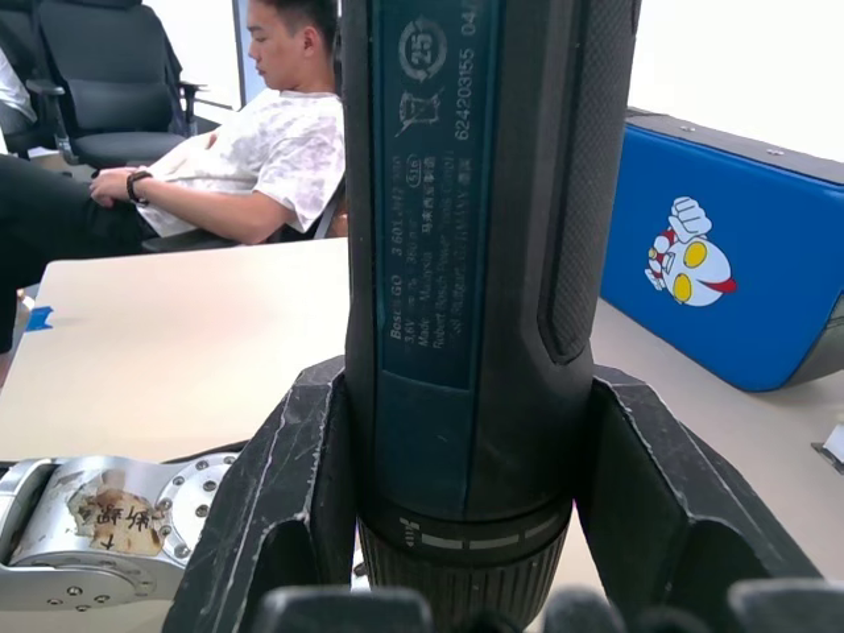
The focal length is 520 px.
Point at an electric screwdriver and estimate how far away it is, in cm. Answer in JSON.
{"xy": [484, 104], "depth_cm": 5.6}
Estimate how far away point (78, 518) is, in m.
0.19
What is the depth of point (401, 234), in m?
0.06
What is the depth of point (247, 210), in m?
1.00
